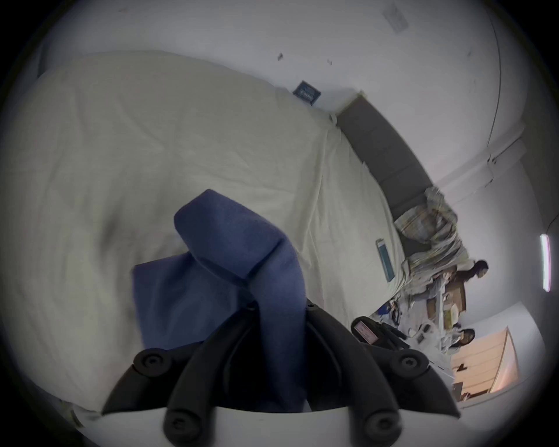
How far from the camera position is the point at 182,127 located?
267mm

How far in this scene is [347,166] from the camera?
25.71 inches

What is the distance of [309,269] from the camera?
30.9 centimetres

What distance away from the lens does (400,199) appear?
0.68m

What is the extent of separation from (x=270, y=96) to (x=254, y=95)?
0.372 feet

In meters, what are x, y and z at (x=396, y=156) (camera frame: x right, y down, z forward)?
(0.611, -0.356, 0.688)

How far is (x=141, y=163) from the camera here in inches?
7.69

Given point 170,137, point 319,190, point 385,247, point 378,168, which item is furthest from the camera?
point 378,168

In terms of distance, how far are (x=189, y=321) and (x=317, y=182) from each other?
432 mm

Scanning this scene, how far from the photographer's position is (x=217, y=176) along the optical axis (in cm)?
27.7

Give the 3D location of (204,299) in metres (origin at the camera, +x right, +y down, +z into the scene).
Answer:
(-0.091, 0.092, 0.174)

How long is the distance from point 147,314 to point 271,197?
290 millimetres

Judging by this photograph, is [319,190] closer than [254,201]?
No

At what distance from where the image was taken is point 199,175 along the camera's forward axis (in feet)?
0.84

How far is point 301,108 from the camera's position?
72.3cm

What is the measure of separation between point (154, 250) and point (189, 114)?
31.3 cm

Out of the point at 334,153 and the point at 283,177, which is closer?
the point at 283,177

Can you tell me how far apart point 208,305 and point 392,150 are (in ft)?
3.28

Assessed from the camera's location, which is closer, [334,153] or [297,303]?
[297,303]

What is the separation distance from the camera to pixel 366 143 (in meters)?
0.83

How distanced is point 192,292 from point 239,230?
0.14 m

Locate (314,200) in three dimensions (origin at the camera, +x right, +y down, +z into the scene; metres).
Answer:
(0.087, -0.059, 0.412)

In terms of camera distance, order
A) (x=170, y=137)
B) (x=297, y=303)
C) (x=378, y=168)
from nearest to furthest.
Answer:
(x=297, y=303)
(x=170, y=137)
(x=378, y=168)
